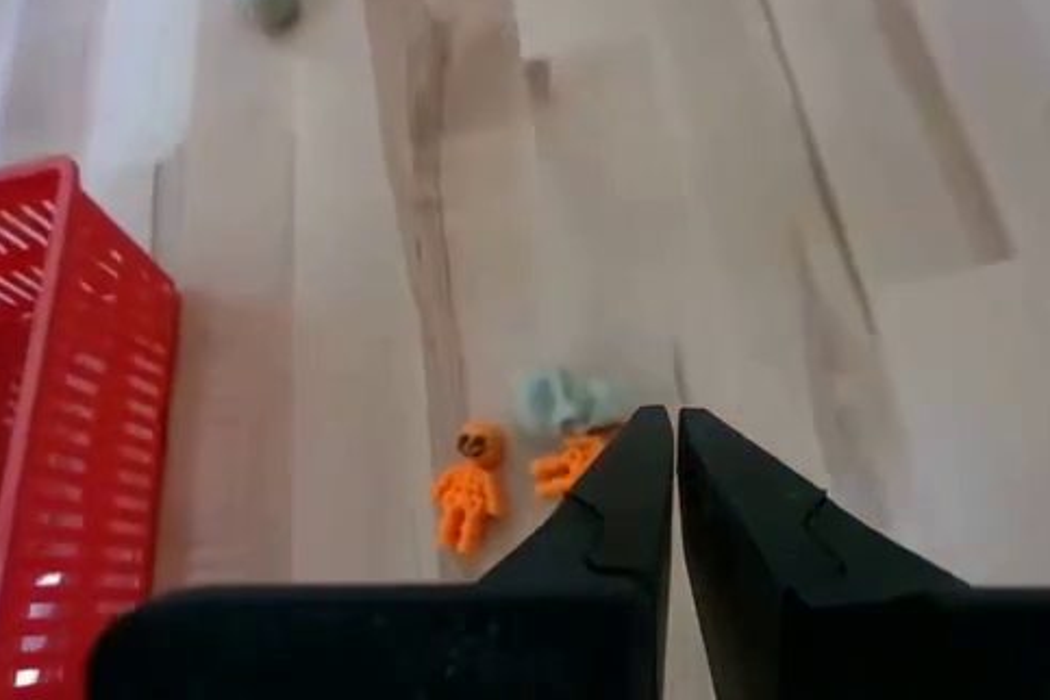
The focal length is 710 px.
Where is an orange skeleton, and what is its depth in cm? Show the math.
Pixel: (466, 485)
Opposite edges: (467, 553), (472, 423)
Apparent size = sqrt((472 - 467)^2 + (553 - 423)^2) = 130 px
Actual size: about 3.4 cm
Depth = focal length * actual size / apparent size = 710 * 3.4 / 130 = 18.6 cm
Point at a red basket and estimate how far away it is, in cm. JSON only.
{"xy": [18, 598], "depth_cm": 15.8}
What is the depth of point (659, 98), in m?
0.234
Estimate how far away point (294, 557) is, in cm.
20.0
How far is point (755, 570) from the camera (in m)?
0.067
